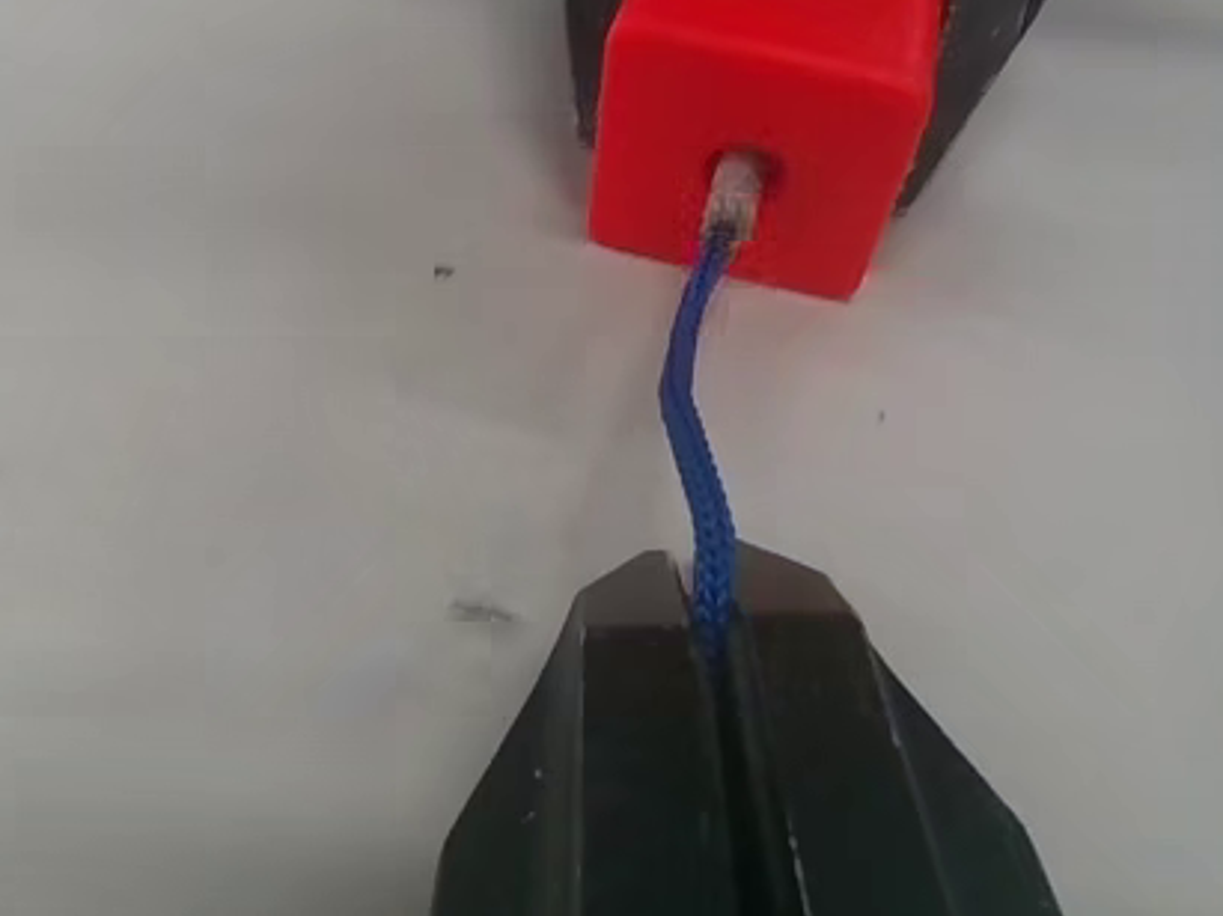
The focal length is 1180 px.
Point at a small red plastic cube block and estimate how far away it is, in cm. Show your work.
Pixel: (781, 16)
Edge pixels: (608, 39), (927, 112)
Span in pixels = √((927 − 608)² + (112 − 39)²) = 327 px
Actual span ≈ 3.0 cm
Distance from the camera = focal length × actual span / span in pixels = 1180 × 3.0 / 327 = 10.8 cm
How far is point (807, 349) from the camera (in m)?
0.129
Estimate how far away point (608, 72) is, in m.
0.113
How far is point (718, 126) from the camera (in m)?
0.114
